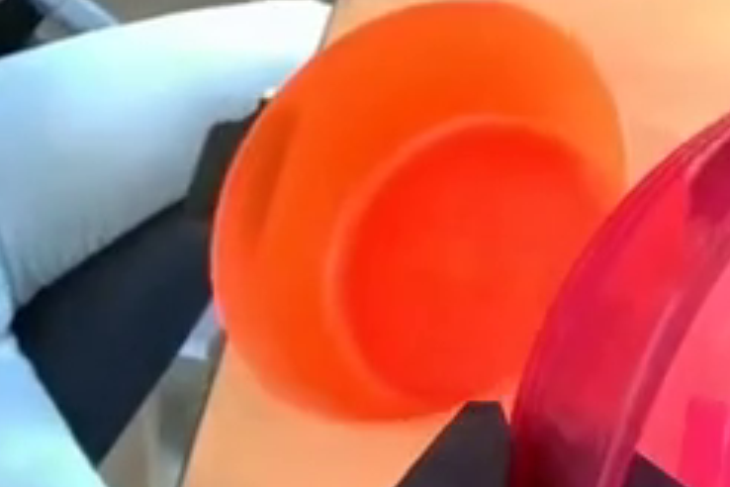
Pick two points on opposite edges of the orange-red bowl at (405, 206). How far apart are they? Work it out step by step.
Physical size ≈ 12.0 cm
Edges: (294, 404), (525, 10)
Size in pixels = √((525 − 294)² + (404 − 10)²) = 457 px
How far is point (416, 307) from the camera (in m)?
0.28
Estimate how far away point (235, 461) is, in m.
0.29
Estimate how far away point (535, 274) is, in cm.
26.8
